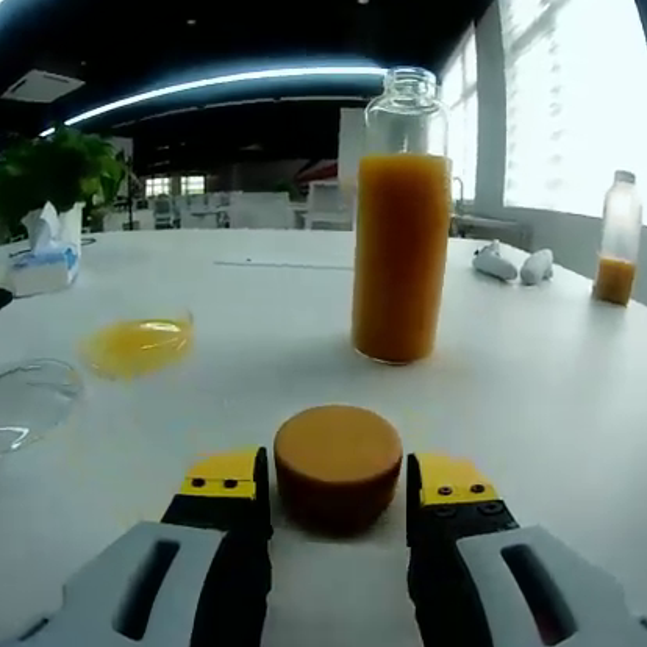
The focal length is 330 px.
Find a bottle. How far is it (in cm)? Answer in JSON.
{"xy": [402, 180], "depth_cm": 20.1}
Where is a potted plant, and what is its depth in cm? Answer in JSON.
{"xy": [86, 164], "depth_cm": 47.1}
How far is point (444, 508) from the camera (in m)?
0.066
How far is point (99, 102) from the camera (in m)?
3.210
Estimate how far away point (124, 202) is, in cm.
372.1
